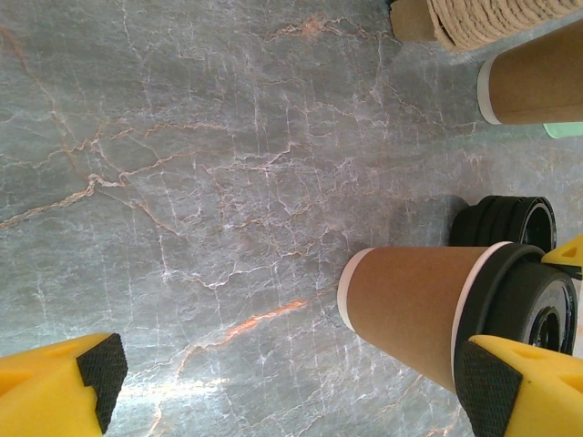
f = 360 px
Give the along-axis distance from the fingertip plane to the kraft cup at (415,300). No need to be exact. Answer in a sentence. The fingertips would draw even with the kraft cup at (415,300) after a forward move of 8 cm.
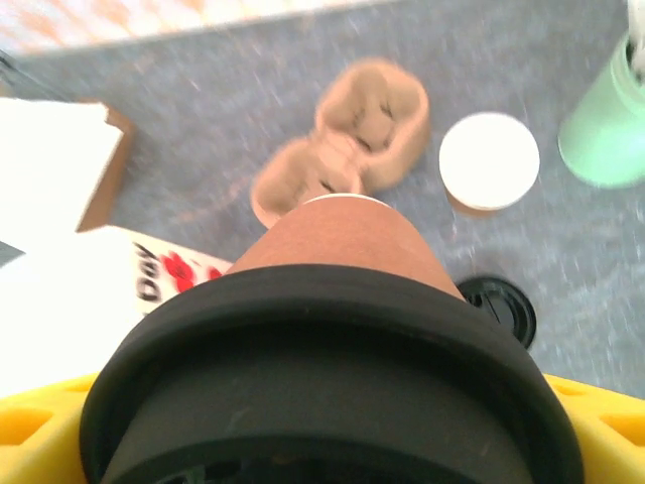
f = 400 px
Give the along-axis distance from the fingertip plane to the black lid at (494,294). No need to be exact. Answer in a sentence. The fingertips would draw even with the black lid at (494,294) after a forward move of 27 cm.
